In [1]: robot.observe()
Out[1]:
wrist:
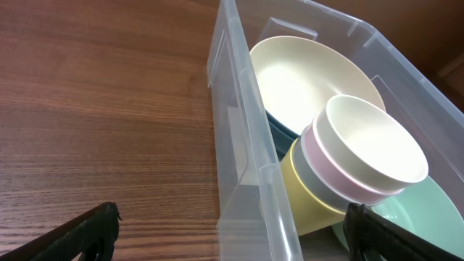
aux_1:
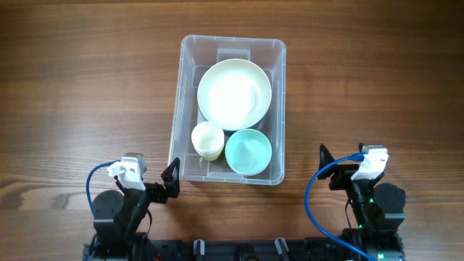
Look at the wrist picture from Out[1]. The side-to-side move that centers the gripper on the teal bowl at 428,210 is 212 mm to the right.
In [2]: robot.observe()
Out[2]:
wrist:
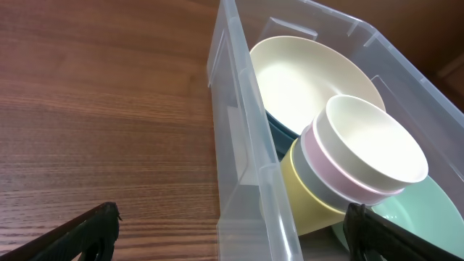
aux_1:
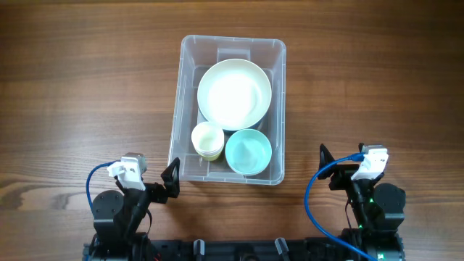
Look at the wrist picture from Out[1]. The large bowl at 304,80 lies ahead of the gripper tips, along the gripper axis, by 304 mm.
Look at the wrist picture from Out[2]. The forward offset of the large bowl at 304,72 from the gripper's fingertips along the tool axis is 310 mm.
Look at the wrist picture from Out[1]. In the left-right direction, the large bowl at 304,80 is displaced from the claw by 115 mm to the right.
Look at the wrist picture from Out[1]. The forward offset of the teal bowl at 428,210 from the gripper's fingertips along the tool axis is 118 mm.
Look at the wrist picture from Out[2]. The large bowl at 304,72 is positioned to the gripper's right.
